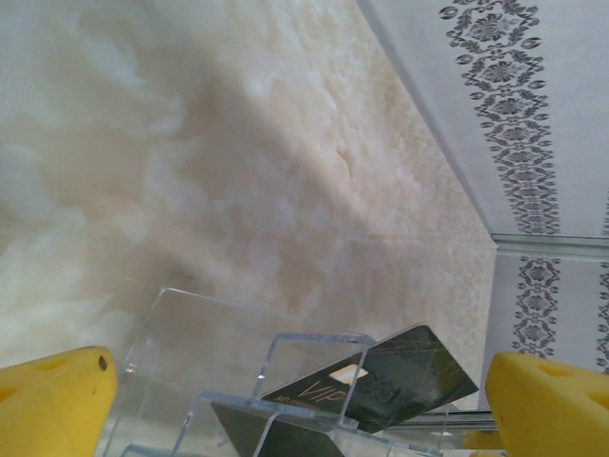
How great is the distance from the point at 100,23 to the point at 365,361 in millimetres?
149

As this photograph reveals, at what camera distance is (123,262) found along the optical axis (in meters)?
0.147

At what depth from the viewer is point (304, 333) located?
24.4 cm

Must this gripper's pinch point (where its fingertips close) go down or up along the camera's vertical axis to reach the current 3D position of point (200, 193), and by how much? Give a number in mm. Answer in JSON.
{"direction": "up", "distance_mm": 52}

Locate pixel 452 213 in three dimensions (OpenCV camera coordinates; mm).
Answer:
(203, -24, 493)

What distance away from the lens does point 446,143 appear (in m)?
0.497

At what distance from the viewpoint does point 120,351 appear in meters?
0.148

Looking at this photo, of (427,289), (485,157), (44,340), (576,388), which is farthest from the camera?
(485,157)

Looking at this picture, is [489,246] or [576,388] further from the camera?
[489,246]

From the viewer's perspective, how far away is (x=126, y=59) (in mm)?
144

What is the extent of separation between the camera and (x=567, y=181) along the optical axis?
1.749ft

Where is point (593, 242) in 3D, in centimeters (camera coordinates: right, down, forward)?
(55.8, 2.0, 70.0)

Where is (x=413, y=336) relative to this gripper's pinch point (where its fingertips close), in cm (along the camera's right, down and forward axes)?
(3.1, -0.5, 1.0)

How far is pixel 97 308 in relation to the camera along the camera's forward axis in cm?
14.0

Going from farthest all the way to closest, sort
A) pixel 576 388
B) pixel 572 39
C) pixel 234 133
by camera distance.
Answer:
pixel 572 39 > pixel 234 133 > pixel 576 388

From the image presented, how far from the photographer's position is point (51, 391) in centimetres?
7.2

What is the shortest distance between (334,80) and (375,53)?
0.072 metres

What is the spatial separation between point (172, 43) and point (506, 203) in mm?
636

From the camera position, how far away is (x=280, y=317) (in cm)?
22.5

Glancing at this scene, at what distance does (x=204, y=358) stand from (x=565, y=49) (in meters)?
0.385

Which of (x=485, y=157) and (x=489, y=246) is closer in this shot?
(x=485, y=157)

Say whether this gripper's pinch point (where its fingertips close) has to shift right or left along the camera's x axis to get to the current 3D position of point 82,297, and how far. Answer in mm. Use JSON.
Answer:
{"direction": "left", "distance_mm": 79}

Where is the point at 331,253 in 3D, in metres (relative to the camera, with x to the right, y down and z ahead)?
(0.024, 0.016, 0.265)

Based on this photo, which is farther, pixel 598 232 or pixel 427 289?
pixel 598 232

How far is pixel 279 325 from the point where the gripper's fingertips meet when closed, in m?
0.133

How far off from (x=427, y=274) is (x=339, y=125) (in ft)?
0.776

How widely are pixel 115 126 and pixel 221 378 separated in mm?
128
